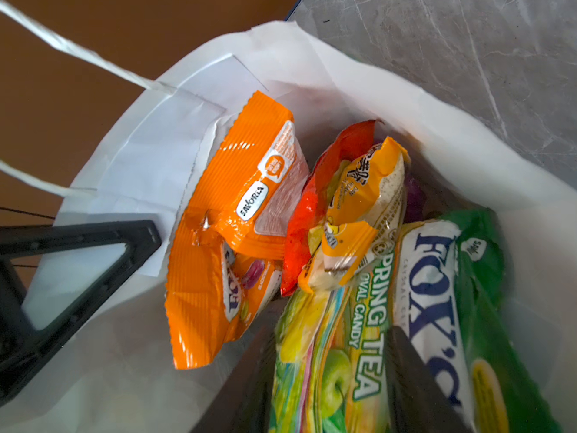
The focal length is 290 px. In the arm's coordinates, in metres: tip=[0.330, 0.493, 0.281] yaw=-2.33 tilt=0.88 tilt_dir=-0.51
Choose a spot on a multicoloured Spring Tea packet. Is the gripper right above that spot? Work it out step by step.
Multicoloured Spring Tea packet: at (328, 373)
Where the gripper would land: (355, 333)
Offset right in the picture ≈ -0.012 m
Offset up in the picture ≈ -0.015 m
Picture right, in the arm's axes = (cos(yaw), sin(yaw)) = (cos(-2.33), sin(-2.33)) = (-0.688, -0.725)
Picture up, in the arm's axes = (-sin(yaw), cos(yaw)) = (0.725, -0.688)
Move = offset right · picture right + offset up · picture up = -0.012 · (-0.688, -0.725) + (-0.015) · (0.725, -0.688) = (-0.003, 0.019) m
New position = tip + move = (0.330, 0.493) + (-0.003, 0.019) = (0.327, 0.512) m
Distance to move = √((-0.003)² + 0.019²) = 0.019 m
Lined up (within 0.02 m)? 0.019 < 0.02, so yes
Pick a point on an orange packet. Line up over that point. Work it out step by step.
Orange packet: at (233, 193)
Where the gripper would land: (355, 333)
Offset right in the picture ≈ -0.059 m
Offset up in the picture ≈ 0.061 m
Picture right, in the arm's axes = (cos(yaw), sin(yaw)) = (cos(-2.33), sin(-2.33)) = (-0.688, -0.725)
Picture up, in the arm's axes = (-sin(yaw), cos(yaw)) = (0.725, -0.688)
Move = offset right · picture right + offset up · picture up = -0.059 · (-0.688, -0.725) + 0.061 · (0.725, -0.688) = (0.085, 0.001) m
New position = tip + move = (0.330, 0.493) + (0.085, 0.001) = (0.415, 0.494) m
Distance to move = √(0.085² + 0.001²) = 0.085 m
Lined up before the move (within 0.02 m)? 0.085 ≥ 0.02, so no
